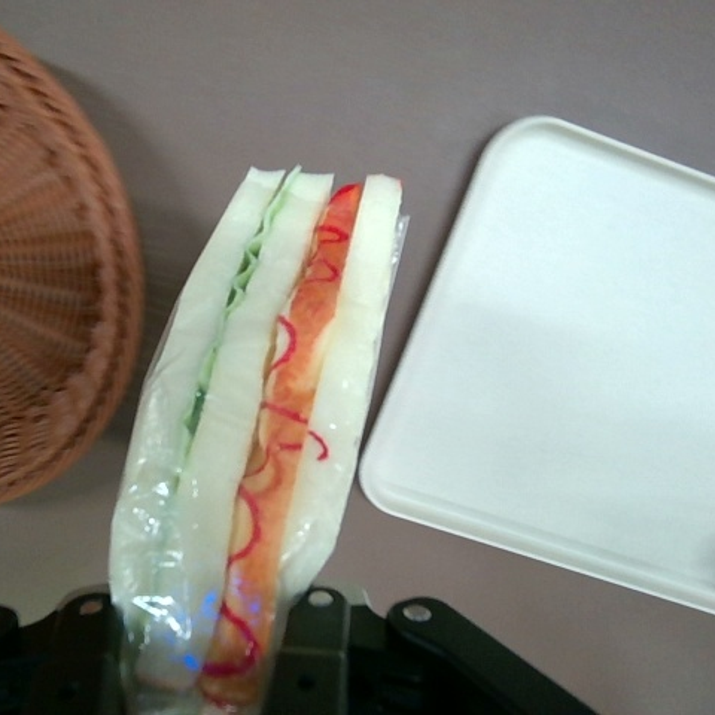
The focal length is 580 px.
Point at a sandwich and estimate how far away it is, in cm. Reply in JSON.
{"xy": [265, 432], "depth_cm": 11.5}
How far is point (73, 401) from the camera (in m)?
0.36
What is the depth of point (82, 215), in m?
0.34
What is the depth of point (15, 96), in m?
0.30
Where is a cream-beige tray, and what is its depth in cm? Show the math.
Location: (593, 358)
Edges: (559, 565), (683, 166)
Size in pixels = sqrt((683 - 559)^2 + (565 - 166)^2) = 418 px
Actual size ≈ 27.4 cm
Distance = focal length * actual size / size in pixels = 580 * 27.4 / 418 = 38.0 cm
